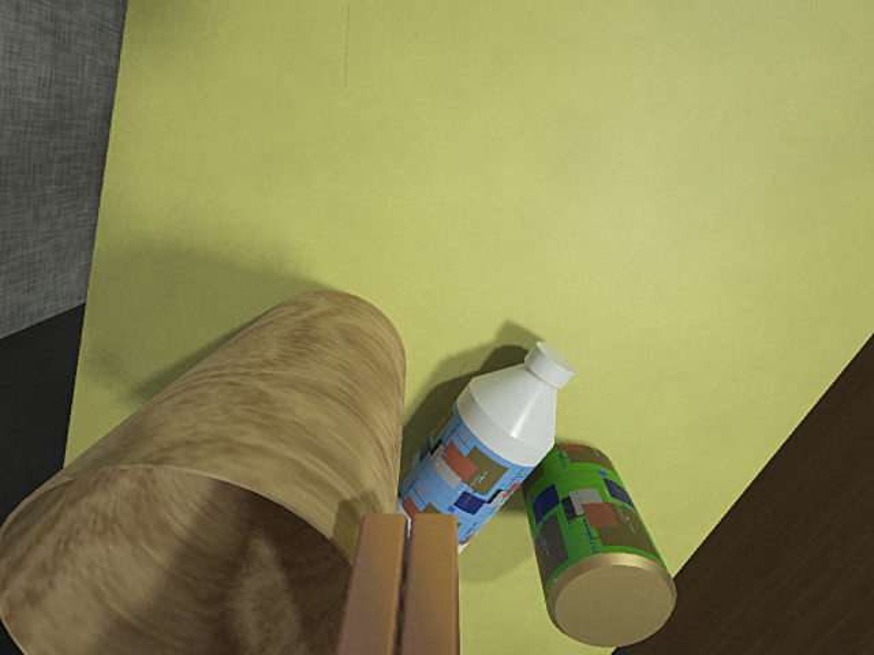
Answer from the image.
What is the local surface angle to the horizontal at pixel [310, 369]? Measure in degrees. 88°
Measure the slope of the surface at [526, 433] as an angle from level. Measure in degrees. 34°
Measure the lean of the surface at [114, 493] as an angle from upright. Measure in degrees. 2°
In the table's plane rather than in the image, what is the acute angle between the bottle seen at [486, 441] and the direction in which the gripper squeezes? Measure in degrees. 56°
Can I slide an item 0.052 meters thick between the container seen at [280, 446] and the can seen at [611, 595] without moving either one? yes
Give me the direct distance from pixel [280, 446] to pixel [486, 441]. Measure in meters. 0.157 meters
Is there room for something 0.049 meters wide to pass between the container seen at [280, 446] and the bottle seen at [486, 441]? no
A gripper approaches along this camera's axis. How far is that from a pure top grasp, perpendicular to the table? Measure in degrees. 21°
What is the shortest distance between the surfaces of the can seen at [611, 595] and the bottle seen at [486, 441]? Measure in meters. 0.018 meters
